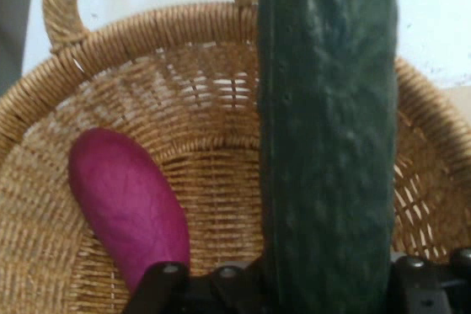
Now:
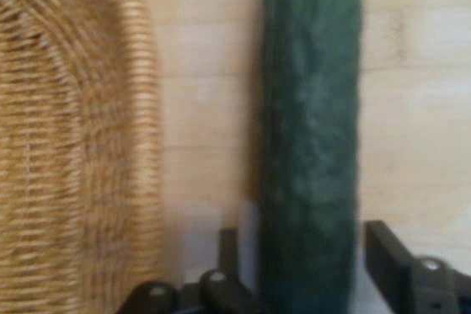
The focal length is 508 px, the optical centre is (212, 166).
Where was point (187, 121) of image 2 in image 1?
out of view
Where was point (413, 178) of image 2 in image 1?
out of view
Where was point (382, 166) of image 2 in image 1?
out of view
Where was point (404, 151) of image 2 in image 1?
out of view
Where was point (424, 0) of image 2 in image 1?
out of view
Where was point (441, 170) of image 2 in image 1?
out of view
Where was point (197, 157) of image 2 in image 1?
out of view
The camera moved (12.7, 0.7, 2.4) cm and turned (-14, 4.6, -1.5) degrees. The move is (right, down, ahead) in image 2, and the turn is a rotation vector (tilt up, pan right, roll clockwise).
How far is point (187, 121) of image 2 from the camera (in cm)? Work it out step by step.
Same point in image 1: out of view, so can't triangulate
Estimated depth: about 22.3 cm
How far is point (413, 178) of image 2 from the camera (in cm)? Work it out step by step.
Same point in image 1: out of view, so can't triangulate
Estimated depth: about 20.4 cm
